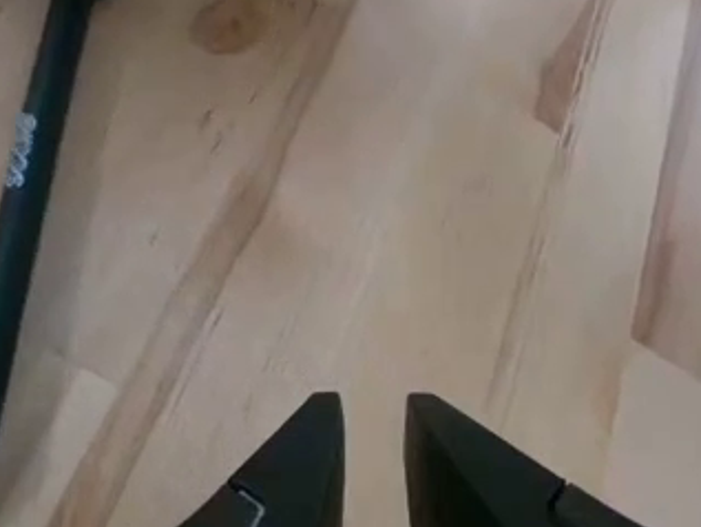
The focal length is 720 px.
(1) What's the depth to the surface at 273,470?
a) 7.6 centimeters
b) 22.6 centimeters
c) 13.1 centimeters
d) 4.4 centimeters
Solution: a)
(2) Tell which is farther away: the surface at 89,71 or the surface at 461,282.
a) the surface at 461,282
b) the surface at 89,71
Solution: a)
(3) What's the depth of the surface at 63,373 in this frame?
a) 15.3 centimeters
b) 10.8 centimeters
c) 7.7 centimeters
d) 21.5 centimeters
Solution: a)
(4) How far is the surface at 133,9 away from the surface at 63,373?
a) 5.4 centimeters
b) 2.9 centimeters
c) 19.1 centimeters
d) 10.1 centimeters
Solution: d)
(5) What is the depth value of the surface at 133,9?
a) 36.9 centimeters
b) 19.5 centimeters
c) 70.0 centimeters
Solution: b)
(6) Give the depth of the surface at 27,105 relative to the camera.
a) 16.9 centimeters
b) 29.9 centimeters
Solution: a)
